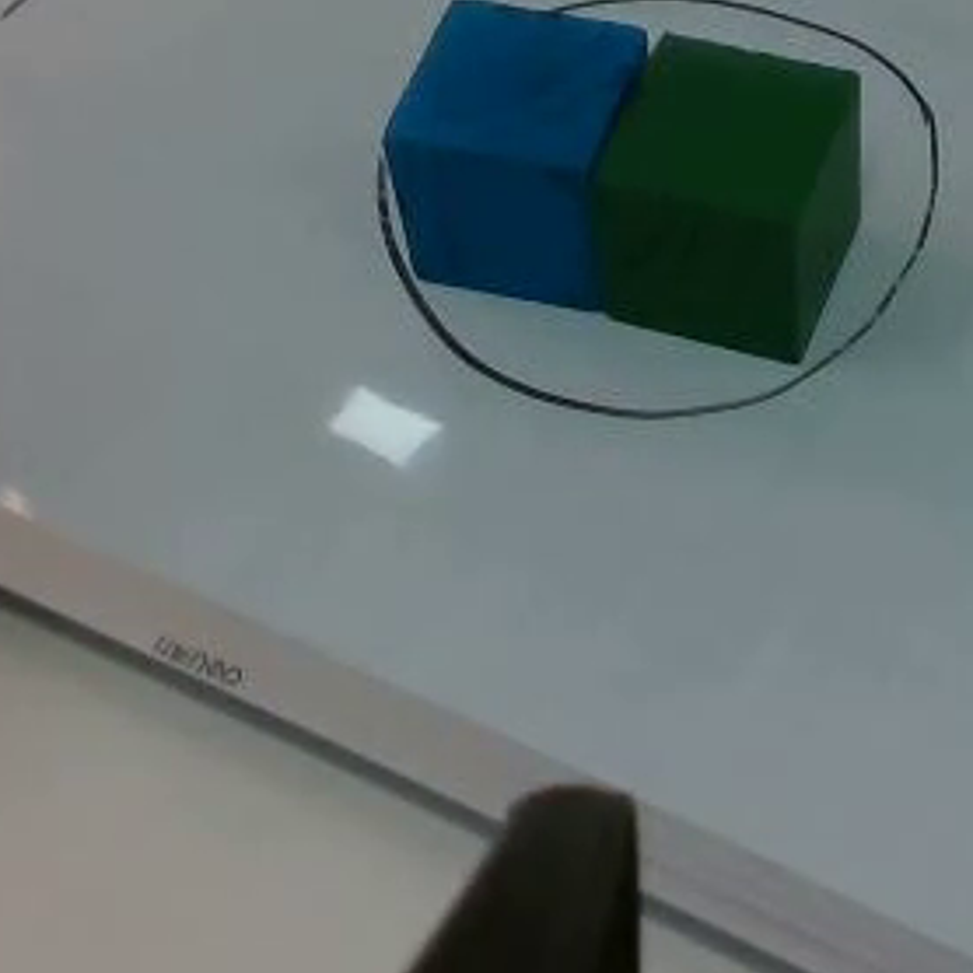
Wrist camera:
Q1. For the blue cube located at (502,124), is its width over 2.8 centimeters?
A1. Yes

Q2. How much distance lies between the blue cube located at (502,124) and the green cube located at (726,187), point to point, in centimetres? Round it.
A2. 5

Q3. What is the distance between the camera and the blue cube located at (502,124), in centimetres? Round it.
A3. 48

